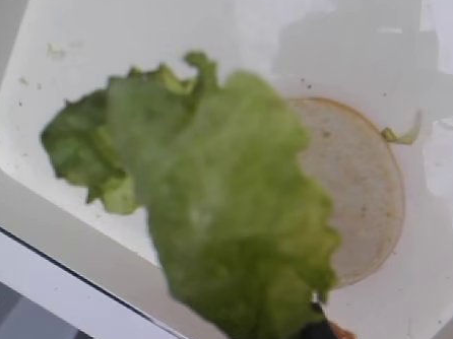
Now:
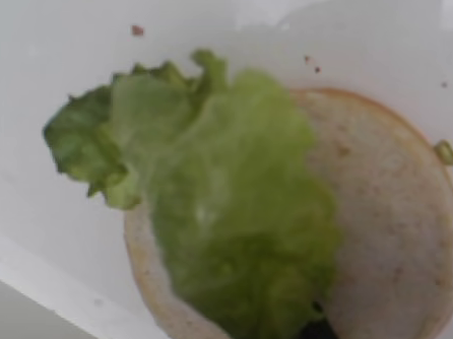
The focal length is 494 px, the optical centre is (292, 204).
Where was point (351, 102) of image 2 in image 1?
[329, 105]
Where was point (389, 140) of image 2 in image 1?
[352, 127]
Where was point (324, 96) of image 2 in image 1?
[313, 102]
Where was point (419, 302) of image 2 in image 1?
[377, 229]
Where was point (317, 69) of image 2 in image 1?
[309, 86]
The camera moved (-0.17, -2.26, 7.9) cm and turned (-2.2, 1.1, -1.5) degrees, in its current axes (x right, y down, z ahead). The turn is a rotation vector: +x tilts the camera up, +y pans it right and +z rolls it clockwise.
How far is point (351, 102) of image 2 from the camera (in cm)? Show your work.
Match in image 1: (329, 105)
Lens distortion: small
Without the rotation = (329, 105) rotated by (2.2, -1.1, 1.5) degrees = (323, 86)
Parallax in x = 323 − 351 = -28 px
Pixels from centre = 323 − 292 = 31 px
Depth = (focal length × move right − pixels from centre × move ahead) / parallax = (494 × (-0.17) − 31 × 7.9) / (-28) = (-83.98 − 244.9) / (-28) = -328.88 / (-28) = 11.7 cm
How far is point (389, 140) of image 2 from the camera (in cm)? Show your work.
Match in image 1: (352, 127)
Lens distortion: small
Without the rotation = (352, 127) rotated by (2.2, -1.1, 1.5) degrees = (345, 109)
Parallax in x = 345 − 389 = -44 px
Pixels from centre = 345 − 292 = 53 px
Depth = (focal length × move right − pixels from centre × move ahead) / parallax = (494 × (-0.17) − 53 × 7.9) / (-44) = (-83.98 − 418.7) / (-44) = -502.68 / (-44) = 11.4 cm
